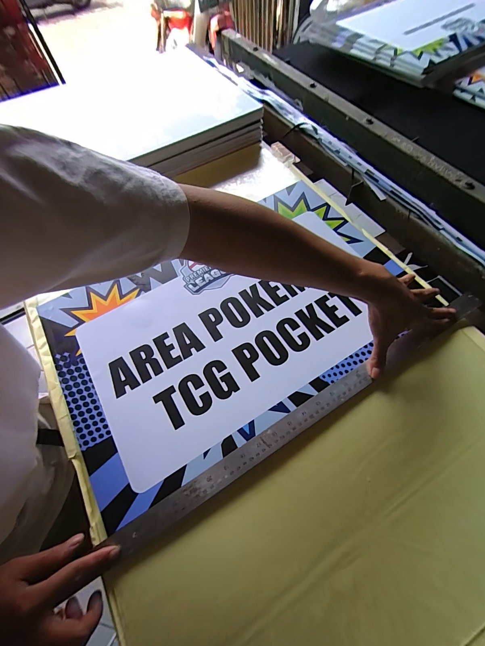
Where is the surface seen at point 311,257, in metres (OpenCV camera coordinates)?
(0.078, -0.074, 0.309)

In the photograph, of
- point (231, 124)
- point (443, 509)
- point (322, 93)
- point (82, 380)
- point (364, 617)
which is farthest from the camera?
point (322, 93)

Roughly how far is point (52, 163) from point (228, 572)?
0.43m

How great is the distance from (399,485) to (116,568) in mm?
358

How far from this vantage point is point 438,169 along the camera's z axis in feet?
1.82

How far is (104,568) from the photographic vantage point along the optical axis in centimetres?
31.0

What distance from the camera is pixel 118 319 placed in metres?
0.47

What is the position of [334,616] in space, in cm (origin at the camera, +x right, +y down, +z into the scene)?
(9.9, 31.7, 29.5)

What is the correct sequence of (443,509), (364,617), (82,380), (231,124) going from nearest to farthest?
(364,617), (443,509), (82,380), (231,124)

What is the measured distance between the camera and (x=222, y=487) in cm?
34.7

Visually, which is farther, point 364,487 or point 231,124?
point 231,124

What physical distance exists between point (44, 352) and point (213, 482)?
349mm

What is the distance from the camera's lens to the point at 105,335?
0.46 metres

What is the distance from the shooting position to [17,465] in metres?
0.31

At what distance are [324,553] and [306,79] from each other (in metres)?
1.02

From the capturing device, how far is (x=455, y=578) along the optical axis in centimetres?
30.3

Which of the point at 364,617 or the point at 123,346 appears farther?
the point at 123,346

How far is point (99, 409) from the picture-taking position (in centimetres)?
40.1

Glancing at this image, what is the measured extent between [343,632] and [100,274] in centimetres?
44.2

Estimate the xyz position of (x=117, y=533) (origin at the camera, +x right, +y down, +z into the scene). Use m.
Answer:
(-0.151, 0.255, 0.330)

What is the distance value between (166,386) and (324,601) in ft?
1.03

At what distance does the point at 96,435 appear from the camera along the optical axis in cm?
38.5

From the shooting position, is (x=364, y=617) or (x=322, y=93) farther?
(x=322, y=93)
